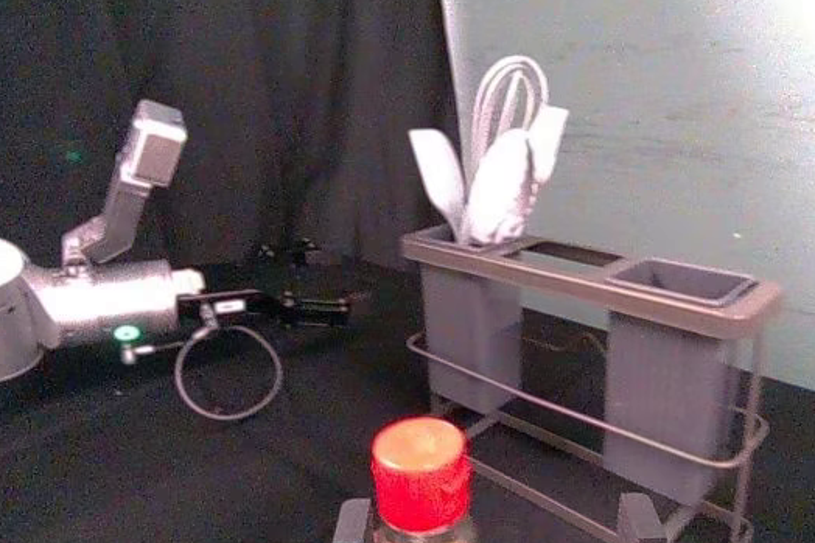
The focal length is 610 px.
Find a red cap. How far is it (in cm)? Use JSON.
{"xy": [420, 469], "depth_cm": 18.3}
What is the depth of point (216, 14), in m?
0.85
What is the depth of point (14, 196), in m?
0.78
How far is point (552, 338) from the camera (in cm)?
64.0
